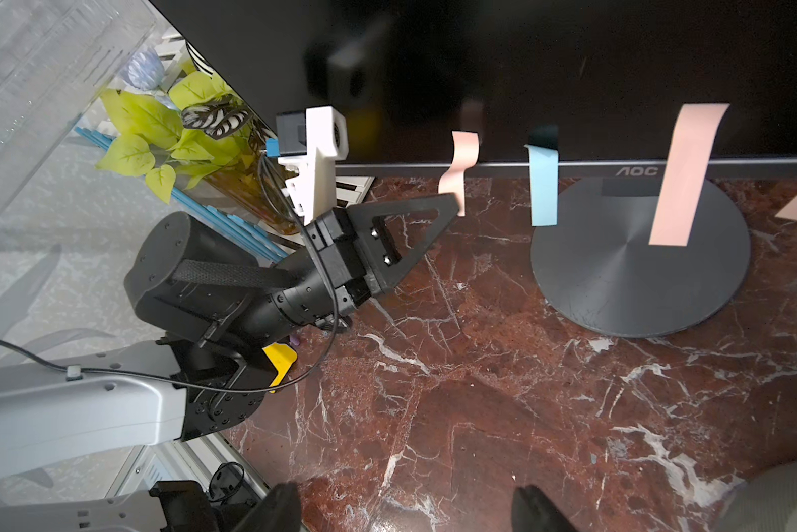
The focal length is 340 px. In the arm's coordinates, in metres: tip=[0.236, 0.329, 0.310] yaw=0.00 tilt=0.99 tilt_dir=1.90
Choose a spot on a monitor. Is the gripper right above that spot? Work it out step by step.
Monitor: at (559, 61)
Spot straight below the gripper: (537, 485)
Error right in the image: about 0.072 m
Error up in the image: about 0.193 m
Image right, in the arm's axes = (cos(yaw), sin(yaw)) = (cos(0.00), sin(0.00)) = (1.000, 0.000)
Image up, in the arm's axes = (-sin(yaw), cos(yaw)) = (0.000, 1.000)
Move = error right * image right + error up * image up = 0.072 * (1.000, 0.000) + 0.193 * (0.000, 1.000) = (0.072, 0.193) m
Target = tip + move = (0.236, 0.329) + (0.072, 0.193) = (0.308, 0.522) m
Distance to move = sqrt(0.072^2 + 0.193^2) = 0.206 m
Lined up (within 0.02 m)? 0.206 >= 0.02, so no
